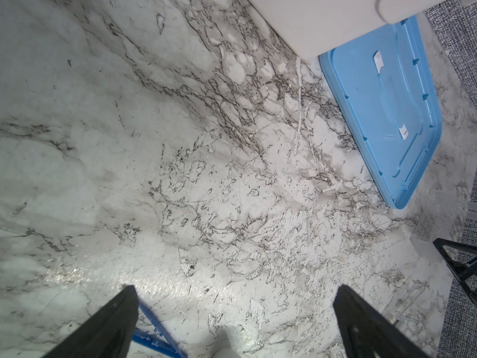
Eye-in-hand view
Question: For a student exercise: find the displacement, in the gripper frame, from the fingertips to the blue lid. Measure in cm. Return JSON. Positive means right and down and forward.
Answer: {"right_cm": 27.7, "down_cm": -4.7, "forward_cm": 31.6}

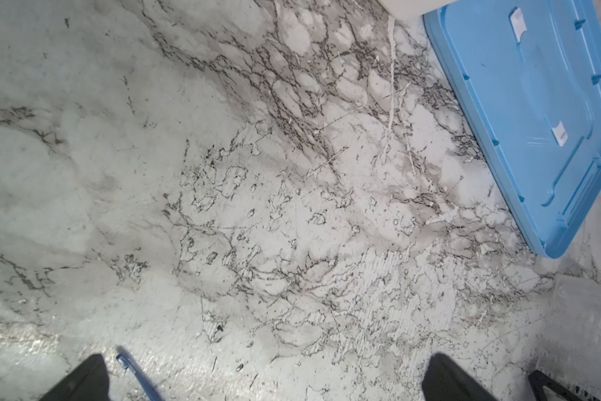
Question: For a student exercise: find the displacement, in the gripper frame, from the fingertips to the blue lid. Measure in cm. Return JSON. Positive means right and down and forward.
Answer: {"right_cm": 31.2, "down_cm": -2.4, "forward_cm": 31.2}

